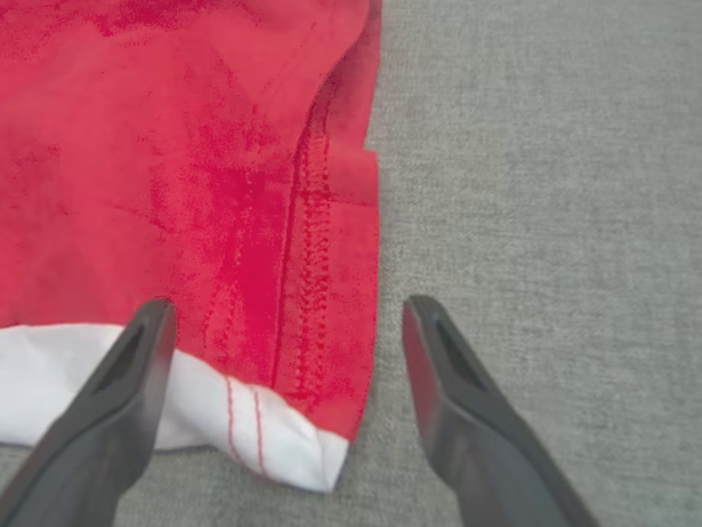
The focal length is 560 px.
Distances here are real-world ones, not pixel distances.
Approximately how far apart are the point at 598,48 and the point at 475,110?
0.132ft

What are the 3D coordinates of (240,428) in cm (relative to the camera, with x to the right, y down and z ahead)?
(-2.0, 2.9, 9.9)

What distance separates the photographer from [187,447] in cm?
11.3

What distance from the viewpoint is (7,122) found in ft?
0.458

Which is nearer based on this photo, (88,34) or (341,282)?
(341,282)

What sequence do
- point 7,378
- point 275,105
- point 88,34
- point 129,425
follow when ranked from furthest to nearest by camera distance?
point 88,34
point 275,105
point 7,378
point 129,425

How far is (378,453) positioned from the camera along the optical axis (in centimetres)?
11.3

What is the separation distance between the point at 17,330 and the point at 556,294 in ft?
0.398

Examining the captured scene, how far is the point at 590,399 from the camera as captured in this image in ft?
0.384

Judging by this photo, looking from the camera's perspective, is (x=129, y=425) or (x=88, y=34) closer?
(x=129, y=425)

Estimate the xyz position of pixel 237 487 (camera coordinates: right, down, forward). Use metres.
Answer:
(-0.022, 0.045, 0.110)

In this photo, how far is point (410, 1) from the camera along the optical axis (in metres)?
0.183

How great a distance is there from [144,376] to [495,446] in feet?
0.167

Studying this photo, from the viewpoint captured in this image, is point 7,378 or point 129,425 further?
point 7,378

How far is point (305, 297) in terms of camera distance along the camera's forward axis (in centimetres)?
12.4

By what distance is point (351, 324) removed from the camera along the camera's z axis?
4.79 inches

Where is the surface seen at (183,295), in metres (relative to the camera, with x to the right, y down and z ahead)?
(-0.039, 0.007, 0.127)

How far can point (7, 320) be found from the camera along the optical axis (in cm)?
12.5

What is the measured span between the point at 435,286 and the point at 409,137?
0.043 meters

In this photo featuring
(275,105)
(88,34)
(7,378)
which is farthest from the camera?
(88,34)

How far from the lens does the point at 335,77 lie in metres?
0.156

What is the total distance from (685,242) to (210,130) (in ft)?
0.379
